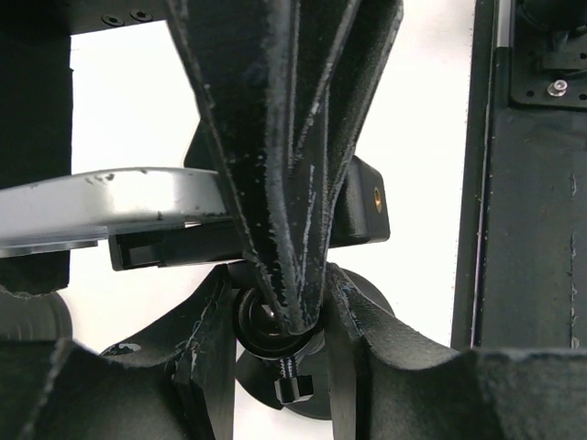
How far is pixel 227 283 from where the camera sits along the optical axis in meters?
0.119

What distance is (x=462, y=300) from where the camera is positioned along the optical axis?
299mm

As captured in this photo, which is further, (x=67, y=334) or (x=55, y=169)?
(x=67, y=334)

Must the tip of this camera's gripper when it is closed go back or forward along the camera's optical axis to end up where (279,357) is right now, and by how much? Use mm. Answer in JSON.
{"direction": "back", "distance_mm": 51}

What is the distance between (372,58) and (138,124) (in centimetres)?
35.9

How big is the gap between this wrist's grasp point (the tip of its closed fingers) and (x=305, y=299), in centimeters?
6.4

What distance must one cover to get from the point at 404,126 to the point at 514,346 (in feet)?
0.632

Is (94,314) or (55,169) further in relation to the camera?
(94,314)

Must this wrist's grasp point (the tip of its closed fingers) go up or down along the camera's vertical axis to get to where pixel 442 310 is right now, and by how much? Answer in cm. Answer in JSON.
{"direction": "down", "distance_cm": 4.8}

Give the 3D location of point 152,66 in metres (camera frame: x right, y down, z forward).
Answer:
(-0.145, -0.159, 0.409)

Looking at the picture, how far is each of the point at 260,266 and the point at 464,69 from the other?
35.2 centimetres

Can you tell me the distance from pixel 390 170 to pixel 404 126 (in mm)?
44

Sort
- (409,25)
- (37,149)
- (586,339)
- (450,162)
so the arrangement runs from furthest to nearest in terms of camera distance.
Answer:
(409,25), (450,162), (586,339), (37,149)

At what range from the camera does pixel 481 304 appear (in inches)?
11.68

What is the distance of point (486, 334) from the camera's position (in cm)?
28.9

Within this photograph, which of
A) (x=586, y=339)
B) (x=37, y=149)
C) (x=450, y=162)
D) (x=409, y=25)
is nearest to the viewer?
(x=37, y=149)

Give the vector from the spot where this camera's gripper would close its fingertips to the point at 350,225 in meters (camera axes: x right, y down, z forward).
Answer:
(0.020, -0.018, -0.029)

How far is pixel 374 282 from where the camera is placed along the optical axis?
31.2cm

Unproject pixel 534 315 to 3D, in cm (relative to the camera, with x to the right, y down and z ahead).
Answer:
(17.5, 7.0, 28.8)

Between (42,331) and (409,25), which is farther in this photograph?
(409,25)

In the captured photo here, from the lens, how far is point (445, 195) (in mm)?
323

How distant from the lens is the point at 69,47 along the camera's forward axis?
12.3 centimetres

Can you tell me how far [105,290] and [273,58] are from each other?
0.348 metres

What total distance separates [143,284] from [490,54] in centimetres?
36.7

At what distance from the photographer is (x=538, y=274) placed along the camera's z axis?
0.296m

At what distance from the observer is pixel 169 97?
1.295 ft

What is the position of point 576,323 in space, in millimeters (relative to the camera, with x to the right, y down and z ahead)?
(202, 74, 282)
